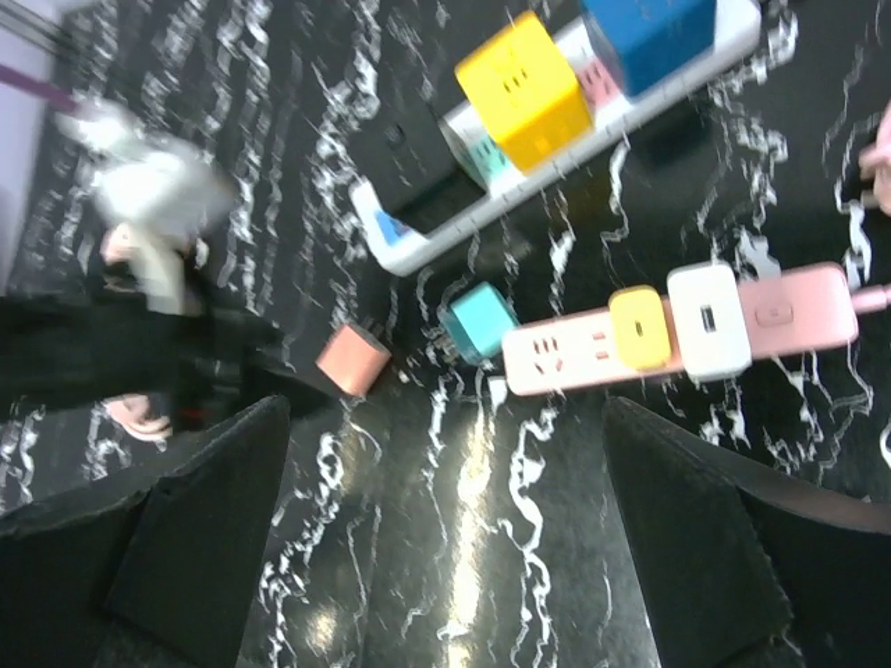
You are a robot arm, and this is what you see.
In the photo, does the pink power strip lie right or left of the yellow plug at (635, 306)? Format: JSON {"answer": "right"}
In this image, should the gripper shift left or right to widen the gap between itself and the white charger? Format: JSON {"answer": "left"}
